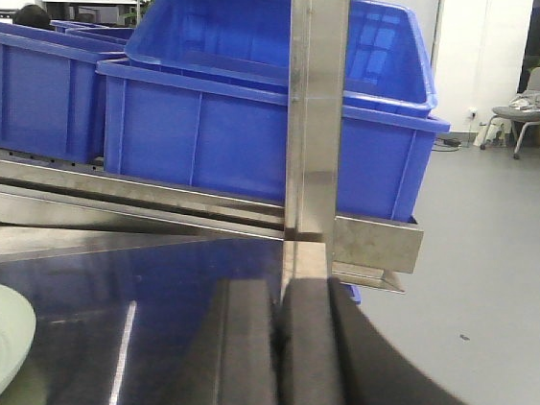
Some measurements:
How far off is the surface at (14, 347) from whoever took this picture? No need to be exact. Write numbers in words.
Thirty-seven centimetres.

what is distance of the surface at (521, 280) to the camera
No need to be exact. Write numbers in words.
Two hundred fourteen centimetres.

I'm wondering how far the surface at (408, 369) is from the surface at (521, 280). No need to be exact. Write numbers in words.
Two hundred thirty-six centimetres.

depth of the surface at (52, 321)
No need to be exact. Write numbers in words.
Forty-three centimetres.

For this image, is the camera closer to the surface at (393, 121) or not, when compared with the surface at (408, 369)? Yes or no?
No.

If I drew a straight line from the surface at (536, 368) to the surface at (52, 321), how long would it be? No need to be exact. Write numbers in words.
One hundred sixty-one centimetres.

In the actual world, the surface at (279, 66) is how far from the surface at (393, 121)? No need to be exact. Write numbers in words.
Thirty-seven centimetres.

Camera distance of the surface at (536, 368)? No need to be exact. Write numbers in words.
One hundred fifty-six centimetres.

